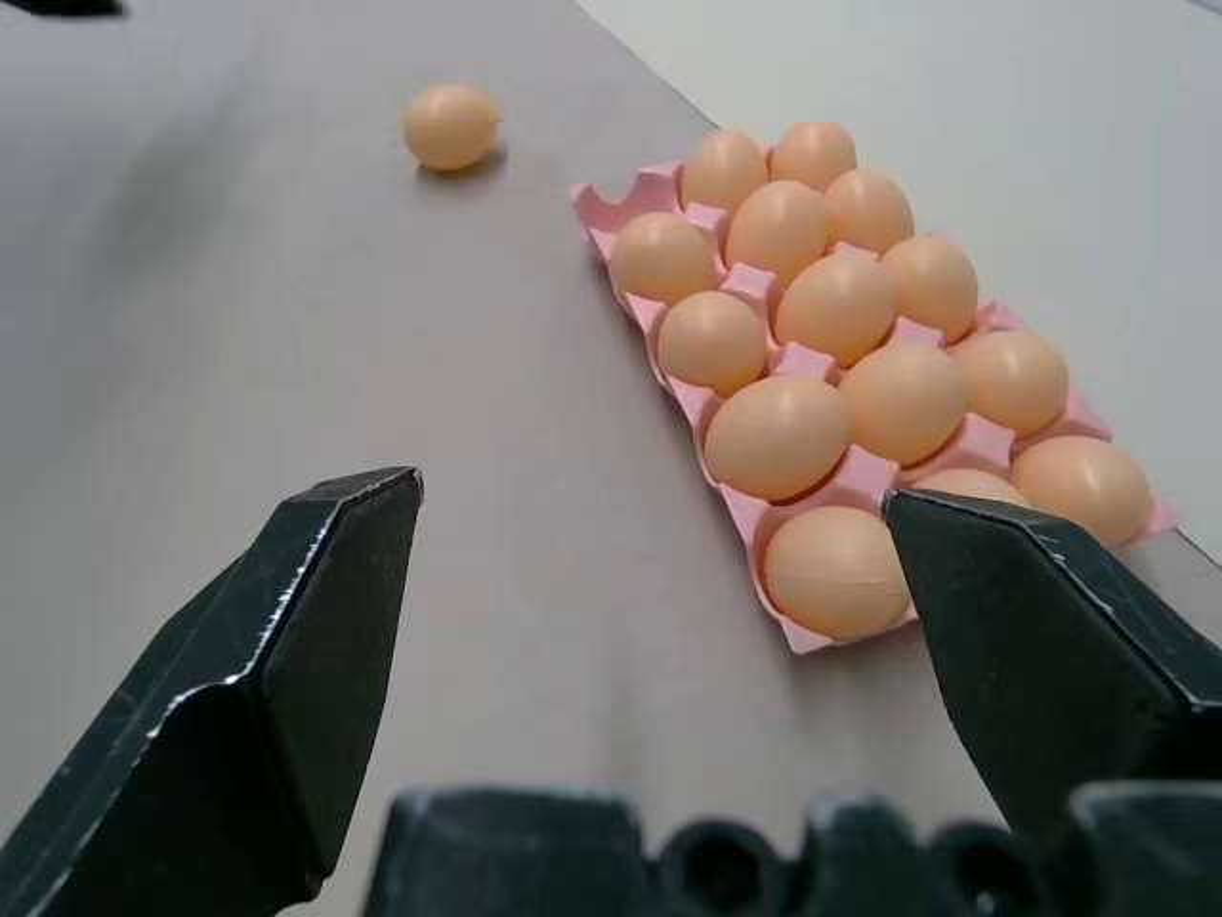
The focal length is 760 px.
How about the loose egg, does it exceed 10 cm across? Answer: no
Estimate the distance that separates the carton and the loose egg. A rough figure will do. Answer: 25 cm
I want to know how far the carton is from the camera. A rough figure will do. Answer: 23 cm
